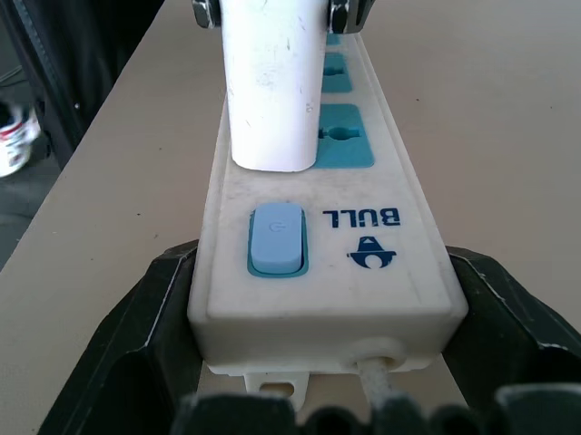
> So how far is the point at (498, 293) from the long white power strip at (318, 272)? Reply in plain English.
~35 mm
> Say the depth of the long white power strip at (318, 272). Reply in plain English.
About 76 mm.
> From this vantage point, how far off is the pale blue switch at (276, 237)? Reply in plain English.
Maybe 78 mm.
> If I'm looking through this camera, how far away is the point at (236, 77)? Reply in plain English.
That's 82 mm.
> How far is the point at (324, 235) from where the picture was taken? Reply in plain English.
Close to 83 mm.
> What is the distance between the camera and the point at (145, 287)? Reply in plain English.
About 70 mm from the camera.
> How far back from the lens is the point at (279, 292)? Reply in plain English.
73 mm or so.
